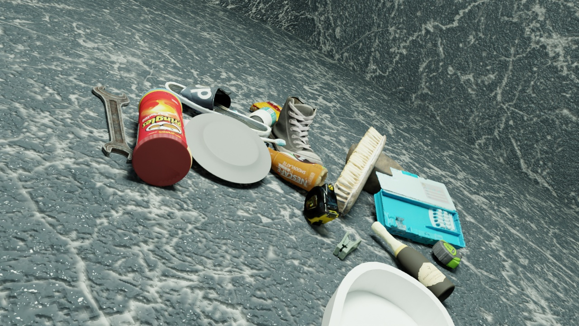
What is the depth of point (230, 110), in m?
0.999
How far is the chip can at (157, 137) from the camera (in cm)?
70.4
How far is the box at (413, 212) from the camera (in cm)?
94.4
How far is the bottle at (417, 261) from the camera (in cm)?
76.2
